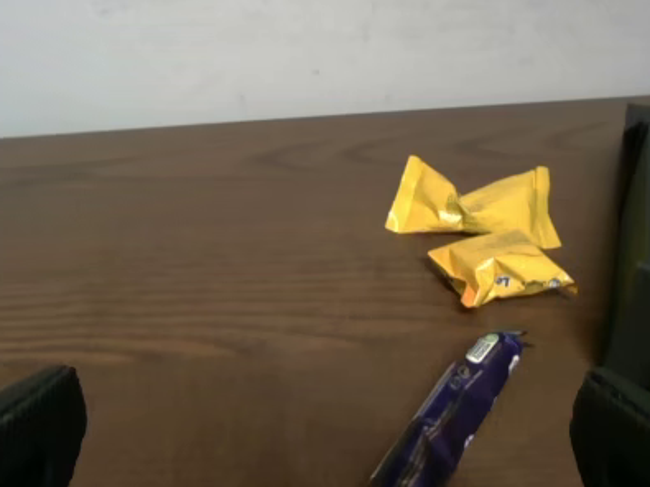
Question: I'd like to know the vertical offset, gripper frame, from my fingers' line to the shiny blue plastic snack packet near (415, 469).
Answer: You need 117 mm down.

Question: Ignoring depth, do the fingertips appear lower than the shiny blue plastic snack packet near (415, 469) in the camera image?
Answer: No.

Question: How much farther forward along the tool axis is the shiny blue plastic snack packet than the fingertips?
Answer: Looks like 76 mm.

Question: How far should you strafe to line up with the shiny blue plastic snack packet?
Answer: Roughly 38 mm right.

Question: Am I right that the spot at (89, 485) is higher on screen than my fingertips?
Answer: No.

